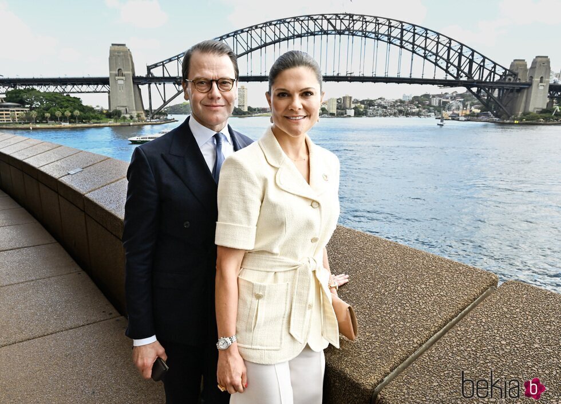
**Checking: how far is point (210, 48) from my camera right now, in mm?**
1763

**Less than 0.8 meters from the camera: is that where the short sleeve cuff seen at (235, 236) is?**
no

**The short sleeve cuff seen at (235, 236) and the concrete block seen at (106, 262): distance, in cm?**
158.9

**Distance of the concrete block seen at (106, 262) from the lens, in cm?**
298.3

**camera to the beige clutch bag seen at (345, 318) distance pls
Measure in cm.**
175.1

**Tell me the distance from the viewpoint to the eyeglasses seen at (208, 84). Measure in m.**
1.774

